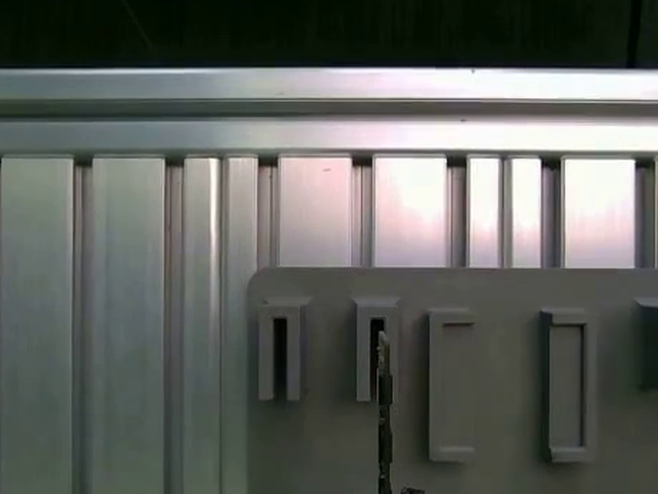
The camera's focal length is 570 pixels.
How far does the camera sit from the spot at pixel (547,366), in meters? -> About 0.218 meters
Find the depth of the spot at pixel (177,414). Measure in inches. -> About 9.2 inches
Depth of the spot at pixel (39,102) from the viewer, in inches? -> About 9.6 inches
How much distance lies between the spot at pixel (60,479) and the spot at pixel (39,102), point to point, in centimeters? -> About 15.9 centimeters
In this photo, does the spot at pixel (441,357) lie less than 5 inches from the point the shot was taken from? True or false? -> False
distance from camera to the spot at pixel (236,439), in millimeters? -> About 233 millimeters
